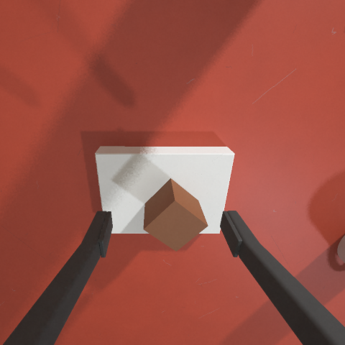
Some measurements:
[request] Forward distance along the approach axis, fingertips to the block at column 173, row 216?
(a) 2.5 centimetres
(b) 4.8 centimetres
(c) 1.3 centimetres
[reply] a
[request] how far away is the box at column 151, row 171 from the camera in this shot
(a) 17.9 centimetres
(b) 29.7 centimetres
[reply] a
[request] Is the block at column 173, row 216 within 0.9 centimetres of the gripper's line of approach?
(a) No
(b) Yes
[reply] a
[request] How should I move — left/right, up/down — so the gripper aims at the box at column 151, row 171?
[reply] 0.9 centimetres left, 0.1 centimetres up
